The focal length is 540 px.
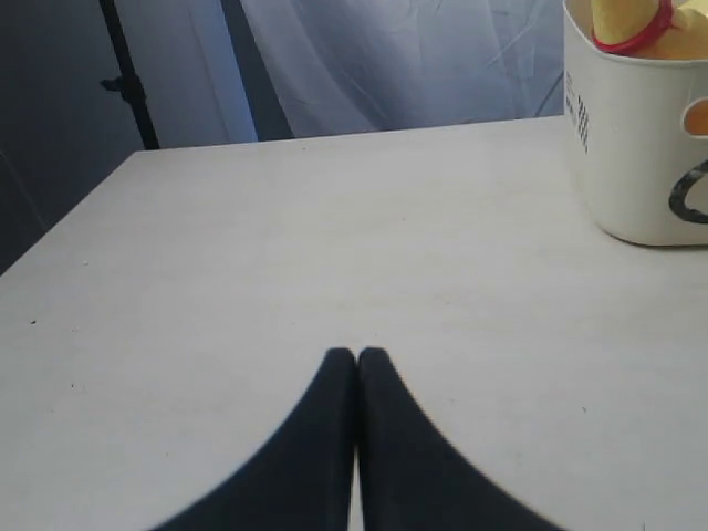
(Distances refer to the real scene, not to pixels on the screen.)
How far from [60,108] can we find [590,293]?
118.3 cm

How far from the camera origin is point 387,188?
1.837 ft

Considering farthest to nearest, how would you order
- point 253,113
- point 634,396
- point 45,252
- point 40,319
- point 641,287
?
point 253,113
point 45,252
point 40,319
point 641,287
point 634,396

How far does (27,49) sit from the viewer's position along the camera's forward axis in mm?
1127

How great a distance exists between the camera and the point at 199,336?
0.413 metres

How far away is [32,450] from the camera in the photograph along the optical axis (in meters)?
0.345

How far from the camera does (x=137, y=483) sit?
315mm

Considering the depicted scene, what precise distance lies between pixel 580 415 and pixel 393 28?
62.9 cm

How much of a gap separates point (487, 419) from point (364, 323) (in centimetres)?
11.5

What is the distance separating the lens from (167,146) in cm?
116.9

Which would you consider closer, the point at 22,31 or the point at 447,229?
the point at 447,229

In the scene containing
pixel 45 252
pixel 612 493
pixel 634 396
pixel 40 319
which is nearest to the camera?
pixel 612 493

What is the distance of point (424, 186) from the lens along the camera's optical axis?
1.814 feet

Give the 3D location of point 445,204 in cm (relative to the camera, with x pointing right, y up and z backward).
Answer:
(8.8, 3.4, -51.7)

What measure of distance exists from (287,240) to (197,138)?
0.726 metres

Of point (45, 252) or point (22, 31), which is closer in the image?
point (45, 252)

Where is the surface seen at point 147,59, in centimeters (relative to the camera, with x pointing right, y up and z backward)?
(-39.4, 34.9, -105.6)

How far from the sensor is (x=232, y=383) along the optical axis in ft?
1.209

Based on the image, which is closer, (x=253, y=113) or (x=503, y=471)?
(x=503, y=471)

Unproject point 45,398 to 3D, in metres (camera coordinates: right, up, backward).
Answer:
(-0.213, -0.110, -0.383)

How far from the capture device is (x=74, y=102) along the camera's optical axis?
3.835 ft

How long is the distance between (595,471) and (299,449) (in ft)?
0.848

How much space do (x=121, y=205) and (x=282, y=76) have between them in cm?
41.5
